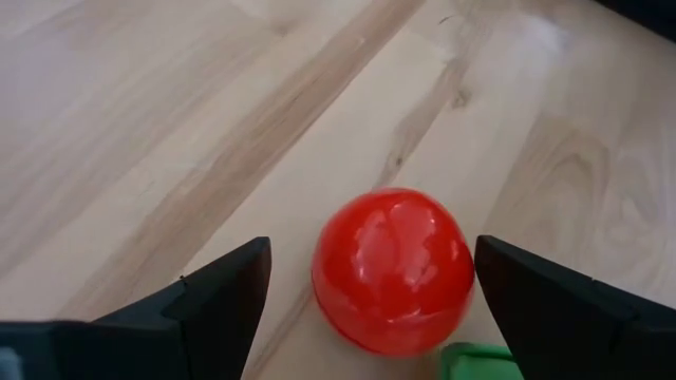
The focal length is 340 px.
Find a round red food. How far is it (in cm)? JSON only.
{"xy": [393, 270], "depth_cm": 9.4}
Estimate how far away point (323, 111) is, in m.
0.163
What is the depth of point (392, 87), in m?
0.176
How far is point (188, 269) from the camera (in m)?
0.125
